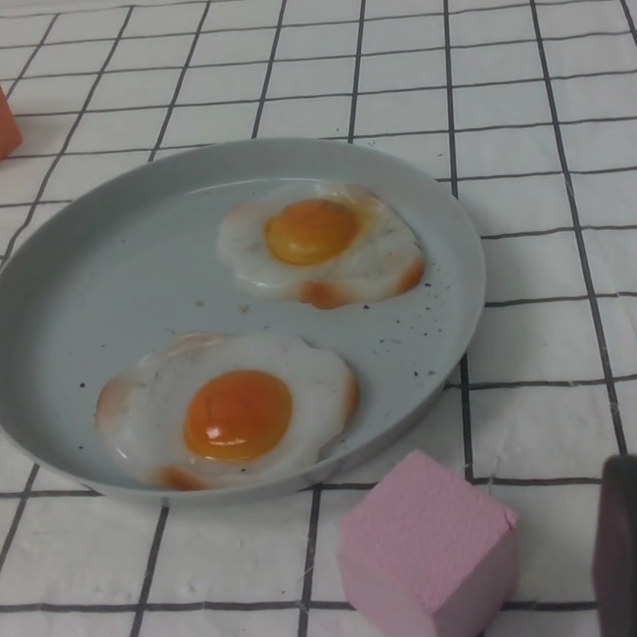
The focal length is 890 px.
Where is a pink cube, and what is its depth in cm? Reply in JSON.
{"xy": [428, 546], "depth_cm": 22.1}
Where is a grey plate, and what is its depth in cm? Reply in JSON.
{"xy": [100, 282], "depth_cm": 36.3}
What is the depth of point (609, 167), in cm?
38.2
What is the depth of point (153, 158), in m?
0.432
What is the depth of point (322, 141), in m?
0.388
